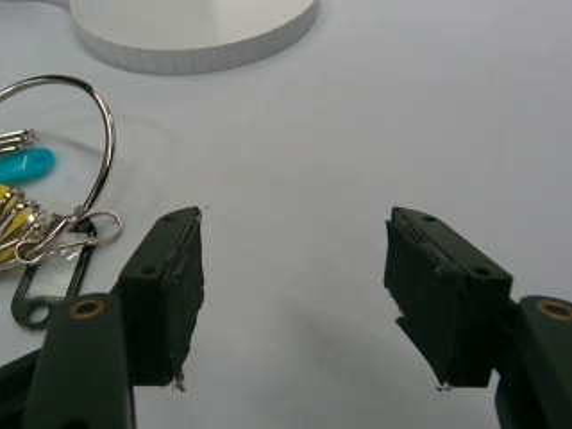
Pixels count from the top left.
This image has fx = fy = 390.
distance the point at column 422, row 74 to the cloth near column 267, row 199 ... not in frame
